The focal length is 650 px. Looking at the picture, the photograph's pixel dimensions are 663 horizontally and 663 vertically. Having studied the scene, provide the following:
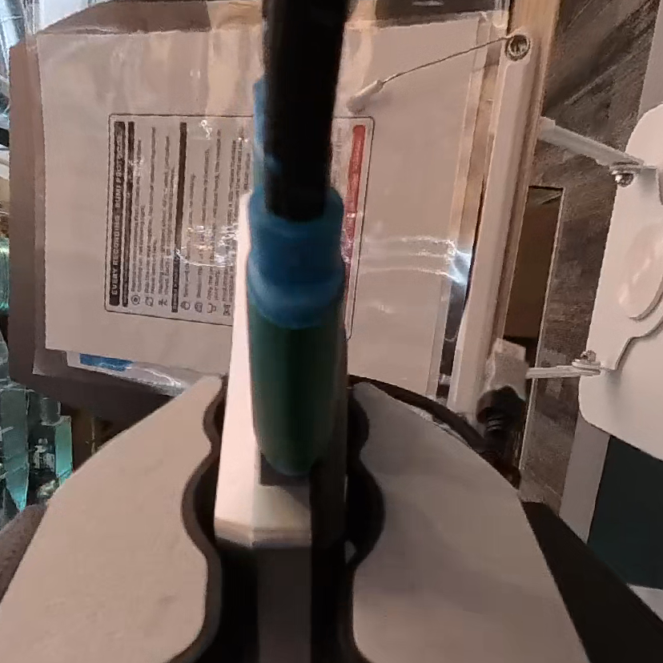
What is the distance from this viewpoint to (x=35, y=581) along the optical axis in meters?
0.075

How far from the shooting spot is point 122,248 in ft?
1.457

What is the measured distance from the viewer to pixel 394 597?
7.5cm

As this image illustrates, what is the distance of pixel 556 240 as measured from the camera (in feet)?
9.155

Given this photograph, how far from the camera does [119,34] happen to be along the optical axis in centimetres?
43.3

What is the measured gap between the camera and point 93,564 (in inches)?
3.07

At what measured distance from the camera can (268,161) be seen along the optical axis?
62mm
